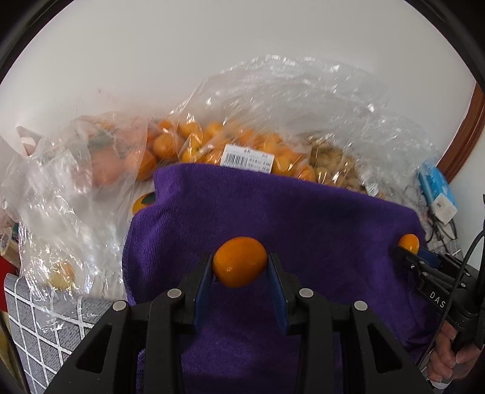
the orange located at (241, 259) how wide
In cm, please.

3.3 centimetres

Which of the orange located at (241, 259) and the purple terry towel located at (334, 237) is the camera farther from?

the purple terry towel

